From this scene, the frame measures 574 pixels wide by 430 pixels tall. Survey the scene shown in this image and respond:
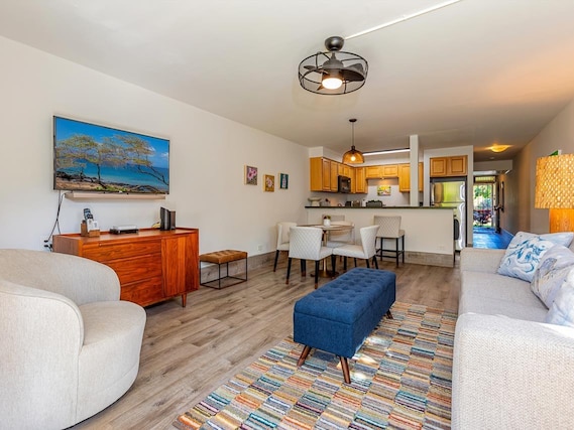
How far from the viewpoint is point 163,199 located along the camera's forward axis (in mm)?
3657

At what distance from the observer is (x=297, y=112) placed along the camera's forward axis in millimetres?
4253

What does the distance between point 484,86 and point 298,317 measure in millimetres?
3367

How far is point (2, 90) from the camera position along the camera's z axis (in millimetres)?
2355

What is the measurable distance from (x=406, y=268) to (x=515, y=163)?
6088mm

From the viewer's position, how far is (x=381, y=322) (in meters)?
2.77

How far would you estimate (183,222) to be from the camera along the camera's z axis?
390 centimetres

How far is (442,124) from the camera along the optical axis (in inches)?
193

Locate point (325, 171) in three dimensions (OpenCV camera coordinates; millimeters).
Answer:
(902, -1022, 6859)

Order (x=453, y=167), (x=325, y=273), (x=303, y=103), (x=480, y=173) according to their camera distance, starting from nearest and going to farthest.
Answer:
(x=303, y=103)
(x=325, y=273)
(x=453, y=167)
(x=480, y=173)

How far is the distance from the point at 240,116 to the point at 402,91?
7.52ft

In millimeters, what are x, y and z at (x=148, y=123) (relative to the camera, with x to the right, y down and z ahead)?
(-1662, -1102, 3458)

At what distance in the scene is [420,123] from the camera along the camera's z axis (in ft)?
15.9

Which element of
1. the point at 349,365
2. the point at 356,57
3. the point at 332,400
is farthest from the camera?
the point at 356,57

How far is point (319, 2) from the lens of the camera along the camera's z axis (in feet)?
6.42

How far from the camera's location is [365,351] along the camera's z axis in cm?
224

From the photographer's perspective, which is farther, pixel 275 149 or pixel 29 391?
pixel 275 149

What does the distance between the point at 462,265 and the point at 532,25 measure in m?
2.08

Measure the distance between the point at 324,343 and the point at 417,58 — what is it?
264 centimetres

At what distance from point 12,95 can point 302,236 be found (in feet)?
10.9

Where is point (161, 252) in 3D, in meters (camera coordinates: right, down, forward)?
(-1.27, 0.38, 2.92)

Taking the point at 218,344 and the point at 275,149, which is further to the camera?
the point at 275,149
